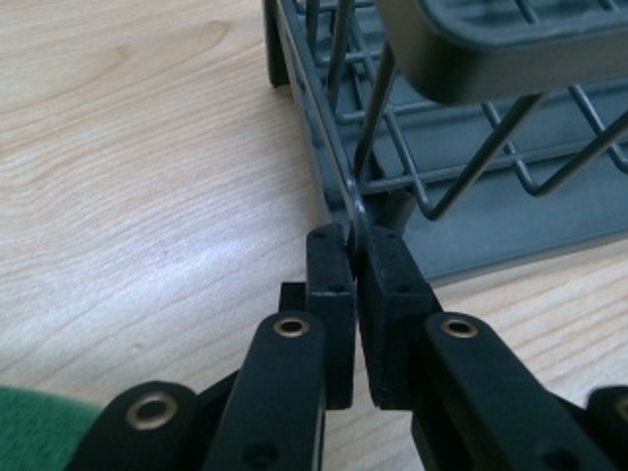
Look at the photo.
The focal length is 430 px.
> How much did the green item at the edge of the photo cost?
Can't tell from the photo.
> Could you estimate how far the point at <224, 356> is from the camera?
13 centimetres
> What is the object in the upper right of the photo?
It is a dark grey rack with wire prongs and a tray underneath.
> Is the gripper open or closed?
The gripper is closed, with its jaws pinched on the edge of something.
